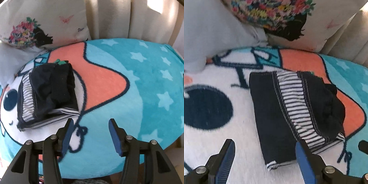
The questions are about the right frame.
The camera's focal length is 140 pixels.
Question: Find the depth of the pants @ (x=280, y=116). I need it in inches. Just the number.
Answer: 7.8

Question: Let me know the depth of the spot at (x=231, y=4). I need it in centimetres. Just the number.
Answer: 23.1

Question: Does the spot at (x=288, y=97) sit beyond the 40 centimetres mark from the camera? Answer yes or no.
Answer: No

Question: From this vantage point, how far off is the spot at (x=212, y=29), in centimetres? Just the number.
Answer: 22.8

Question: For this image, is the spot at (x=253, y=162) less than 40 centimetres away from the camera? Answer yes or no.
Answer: Yes

